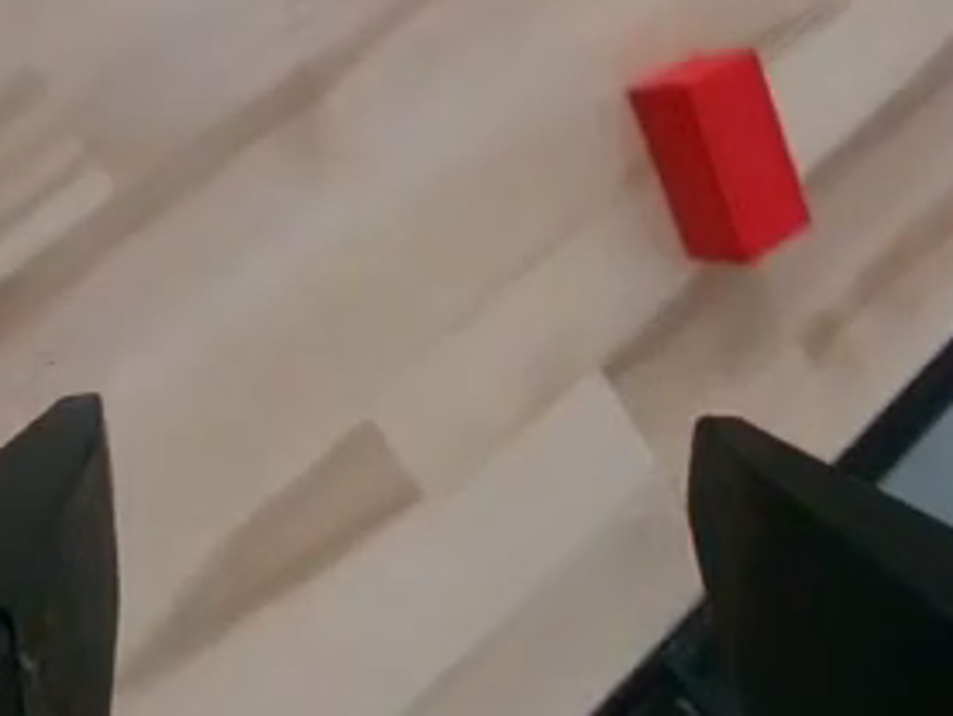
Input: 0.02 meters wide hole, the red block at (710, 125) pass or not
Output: No.
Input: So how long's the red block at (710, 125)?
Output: 0.062 meters.
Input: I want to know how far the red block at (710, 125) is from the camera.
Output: 0.327 meters.
